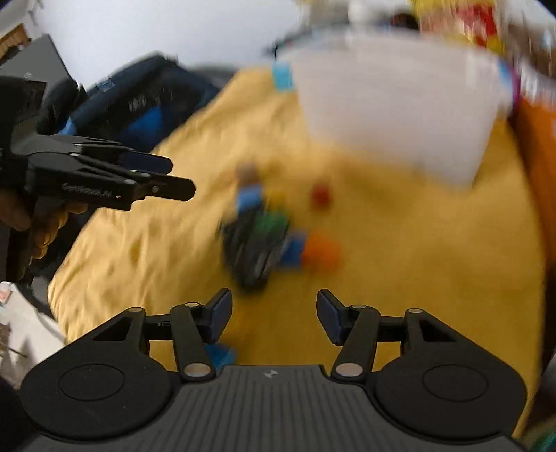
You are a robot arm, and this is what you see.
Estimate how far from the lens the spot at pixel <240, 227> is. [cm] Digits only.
27.4
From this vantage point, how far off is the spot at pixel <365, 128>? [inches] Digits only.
11.2
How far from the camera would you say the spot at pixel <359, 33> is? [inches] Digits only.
12.2
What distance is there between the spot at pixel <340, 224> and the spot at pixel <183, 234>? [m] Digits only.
0.186
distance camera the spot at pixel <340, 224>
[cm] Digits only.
26.7
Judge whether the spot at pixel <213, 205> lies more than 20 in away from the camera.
no
